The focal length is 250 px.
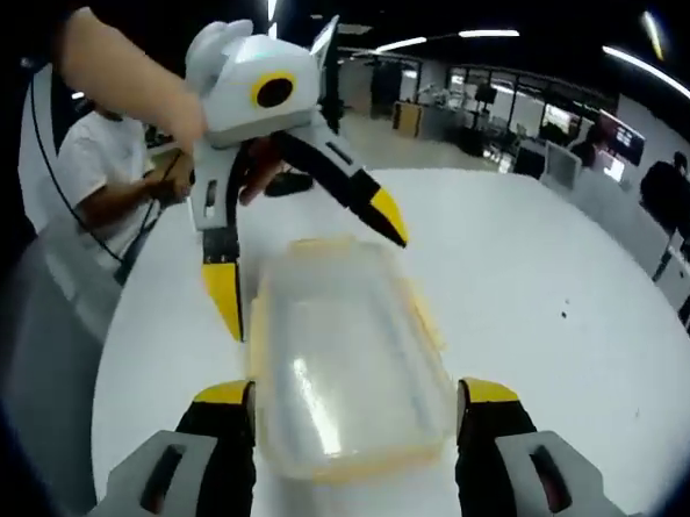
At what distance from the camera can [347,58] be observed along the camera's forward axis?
3809 millimetres

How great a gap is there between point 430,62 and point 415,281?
17.987 feet

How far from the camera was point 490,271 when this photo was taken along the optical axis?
295 mm

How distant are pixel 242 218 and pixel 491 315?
0.397 meters

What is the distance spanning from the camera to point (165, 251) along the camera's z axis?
0.324 m

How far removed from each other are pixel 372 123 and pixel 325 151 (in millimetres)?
5298

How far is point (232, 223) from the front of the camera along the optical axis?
0.149 meters

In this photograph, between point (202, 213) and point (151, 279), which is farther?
point (151, 279)

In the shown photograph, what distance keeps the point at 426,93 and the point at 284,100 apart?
524.7cm

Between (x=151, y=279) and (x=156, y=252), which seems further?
(x=156, y=252)

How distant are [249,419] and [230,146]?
0.164 meters

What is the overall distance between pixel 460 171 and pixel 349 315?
60.9 cm

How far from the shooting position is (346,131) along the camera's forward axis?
4.033m

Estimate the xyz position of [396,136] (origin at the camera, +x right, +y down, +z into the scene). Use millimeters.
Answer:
(939, -2274, 4104)

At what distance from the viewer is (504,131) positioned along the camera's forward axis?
3.403 metres

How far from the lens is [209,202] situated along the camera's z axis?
0.146 metres

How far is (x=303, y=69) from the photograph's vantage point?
116 millimetres

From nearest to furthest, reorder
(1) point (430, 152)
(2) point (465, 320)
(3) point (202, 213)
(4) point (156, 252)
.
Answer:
(3) point (202, 213) → (2) point (465, 320) → (4) point (156, 252) → (1) point (430, 152)

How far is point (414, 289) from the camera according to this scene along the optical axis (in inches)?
10.61

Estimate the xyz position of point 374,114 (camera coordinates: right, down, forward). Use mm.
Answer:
(594, -3030, 4508)

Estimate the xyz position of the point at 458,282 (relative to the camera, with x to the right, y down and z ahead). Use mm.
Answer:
(139, 29, 279)

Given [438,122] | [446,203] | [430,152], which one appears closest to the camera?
[446,203]

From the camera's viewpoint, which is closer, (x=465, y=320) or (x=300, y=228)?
(x=465, y=320)
